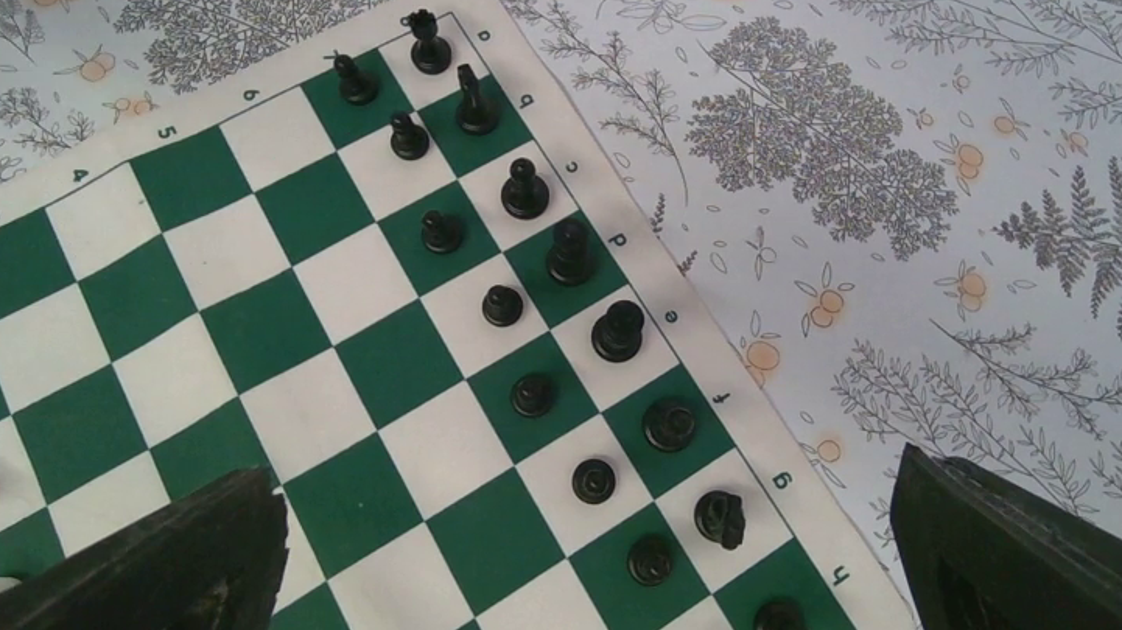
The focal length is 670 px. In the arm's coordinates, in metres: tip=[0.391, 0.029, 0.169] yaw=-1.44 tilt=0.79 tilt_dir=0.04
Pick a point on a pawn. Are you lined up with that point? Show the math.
Pawn: at (360, 87)
Where the gripper would land if lowered straight down: (571, 501)
Offset right in the picture ≈ -0.090 m
Offset up in the picture ≈ 0.164 m
Picture right, in the arm's axes = (cos(yaw), sin(yaw)) = (cos(-1.44), sin(-1.44)) = (0.130, -0.991)
Picture up, in the arm's axes = (-sin(yaw), cos(yaw)) = (0.991, 0.130)
Move = offset right × picture right + offset up × picture up = -0.090 × (0.130, -0.991) + 0.164 × (0.991, 0.130) = (0.151, 0.111) m
New position = tip + move = (0.391, 0.029) + (0.151, 0.111) = (0.542, 0.140) m
Distance to move = √(0.151² + 0.111²) = 0.187 m
Lined up (within 0.02 m)? 0.187 ≥ 0.02, so no
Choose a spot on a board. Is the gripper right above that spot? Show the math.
Board: at (204, 318)
Where the gripper would land if lowered straight down: (571, 501)
Offset right in the picture ≈ -0.141 m
Offset up in the picture ≈ 0.067 m
Picture right, in the arm's axes = (cos(yaw), sin(yaw)) = (cos(-1.44), sin(-1.44)) = (0.130, -0.991)
Picture up, in the arm's axes = (-sin(yaw), cos(yaw)) = (0.991, 0.130)
Move = offset right × picture right + offset up × picture up = -0.141 × (0.130, -0.991) + 0.067 × (0.991, 0.130) = (0.048, 0.148) m
New position = tip + move = (0.391, 0.029) + (0.048, 0.148) = (0.439, 0.177) m
Distance to move = √(0.048² + 0.148²) = 0.156 m
Lined up (within 0.02 m)? 0.156 ≥ 0.02, so no
